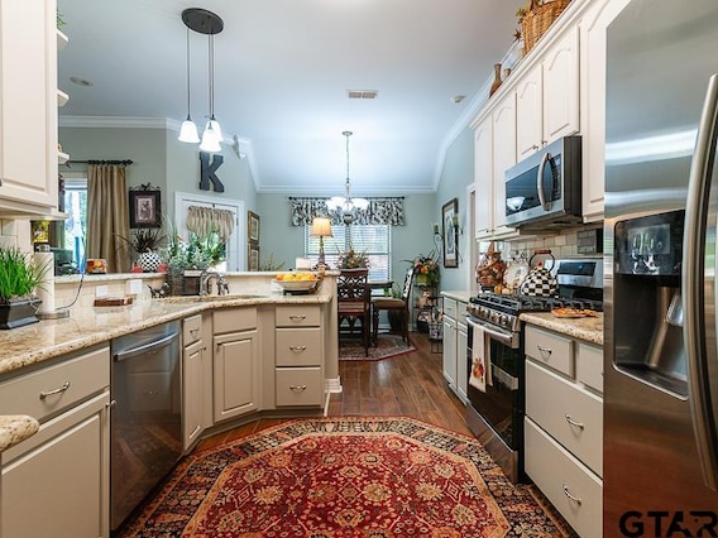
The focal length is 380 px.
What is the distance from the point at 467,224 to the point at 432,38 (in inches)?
88.7

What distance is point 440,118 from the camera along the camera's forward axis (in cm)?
475

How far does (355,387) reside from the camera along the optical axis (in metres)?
3.53

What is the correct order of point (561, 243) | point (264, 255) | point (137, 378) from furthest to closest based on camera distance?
1. point (264, 255)
2. point (561, 243)
3. point (137, 378)

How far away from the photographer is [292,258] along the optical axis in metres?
6.96

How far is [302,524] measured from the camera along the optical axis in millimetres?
1665

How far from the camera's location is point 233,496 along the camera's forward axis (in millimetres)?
1859

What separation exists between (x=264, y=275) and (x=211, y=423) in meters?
1.26

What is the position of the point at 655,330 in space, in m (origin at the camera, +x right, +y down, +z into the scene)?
(0.75, 0.16, 0.98)

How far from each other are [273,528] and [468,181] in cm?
415

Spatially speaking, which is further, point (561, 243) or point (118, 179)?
point (118, 179)

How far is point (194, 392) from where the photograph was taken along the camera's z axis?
2.27m

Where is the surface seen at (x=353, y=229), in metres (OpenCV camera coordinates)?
(-0.10, -0.73, 7.03)

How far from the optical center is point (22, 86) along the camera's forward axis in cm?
141

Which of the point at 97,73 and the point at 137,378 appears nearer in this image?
the point at 137,378

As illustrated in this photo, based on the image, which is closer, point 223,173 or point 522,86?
point 522,86

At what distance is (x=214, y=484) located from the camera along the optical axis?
197 cm

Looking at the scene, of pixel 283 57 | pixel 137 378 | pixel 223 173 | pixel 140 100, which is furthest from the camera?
pixel 223 173

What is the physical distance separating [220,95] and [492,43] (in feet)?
8.96

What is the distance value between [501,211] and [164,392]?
8.26 feet

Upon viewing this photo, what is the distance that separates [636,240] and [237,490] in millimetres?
1990

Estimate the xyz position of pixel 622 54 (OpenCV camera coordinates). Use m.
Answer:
(0.70, -0.57, 1.02)

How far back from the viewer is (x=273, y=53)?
10.6ft
